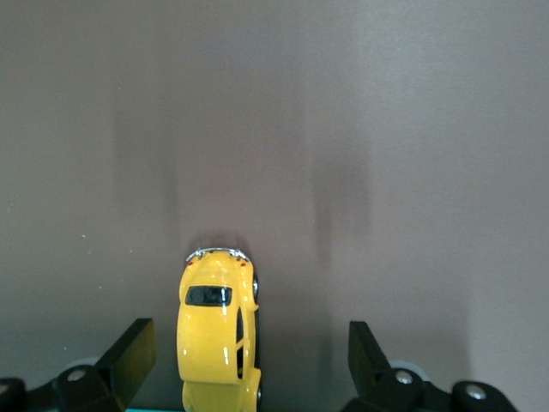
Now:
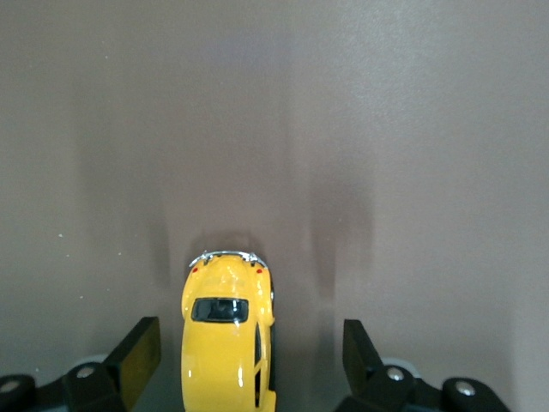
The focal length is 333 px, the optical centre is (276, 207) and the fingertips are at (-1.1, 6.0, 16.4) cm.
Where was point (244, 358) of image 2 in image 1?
[228, 337]
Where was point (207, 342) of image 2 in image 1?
[198, 323]
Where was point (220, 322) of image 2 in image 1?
[209, 305]
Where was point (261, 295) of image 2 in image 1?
[244, 285]
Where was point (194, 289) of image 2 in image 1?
[189, 279]
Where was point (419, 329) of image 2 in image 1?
[387, 318]
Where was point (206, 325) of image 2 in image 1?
[197, 308]
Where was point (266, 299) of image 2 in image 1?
[248, 289]
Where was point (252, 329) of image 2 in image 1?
[234, 312]
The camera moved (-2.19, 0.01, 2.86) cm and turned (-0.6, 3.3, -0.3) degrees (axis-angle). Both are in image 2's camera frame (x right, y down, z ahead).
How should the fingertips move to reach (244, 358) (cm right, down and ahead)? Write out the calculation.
In image 1: (228, 337)
Lens distortion: small
With the camera's turn undone = (228, 337) rotated by (0.6, -3.3, 0.3) degrees = (208, 334)
Shift in x = 208 - 244 = -36 px
Pixels from centre = 208 - 276 = -68 px
Depth = (focal length * move right - pixels from centre * move ahead) / shift = (333 * (-2.19) - (-68) * 2.86) / (-36) = (-729.27 - (-194.48)) / (-36) = -534.79 / (-36) = 14.9 cm
Right of the camera = (x - centre x) * depth / focal length = (244 - 276) * 14.9 / 333 = -1.4 cm
Down from the camera = (y - centre y) * depth / focal length = (358 - 207) * 14.9 / 333 = 6.8 cm
From the fingertips = (right, down, depth) - fingertips = (-1.4, 6.8, 14.9) - (-1.1, 6.0, 16.4) = (-0.3, 0.8, -1.5) cm
Between the fingers? yes
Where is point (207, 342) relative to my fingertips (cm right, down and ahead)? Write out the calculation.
In image 1: (198, 323)
Lens distortion: small
With the camera's turn undone = (198, 323) rotated by (0.6, -3.3, 0.3) degrees = (177, 320)
Shift in x = 177 - 207 = -30 px
Pixels from centre = 177 - 276 = -99 px
Depth = (focal length * move right - pixels from centre * move ahead) / shift = (333 * (-2.19) - (-99) * 2.86) / (-30) = (-729.27 - (-283.14)) / (-30) = -446.13 / (-30) = 14.9 cm
Right of the camera = (x - centre x) * depth / focal length = (207 - 276) * 14.9 / 333 = -3.1 cm
Down from the camera = (y - centre y) * depth / focal length = (342 - 207) * 14.9 / 333 = 6.0 cm
From the fingertips = (right, down, depth) - fingertips = (-3.1, 6.0, 14.9) - (-1.1, 6.0, 16.4) = (-2.0, 0.0, -1.5) cm
Between the fingers? maybe
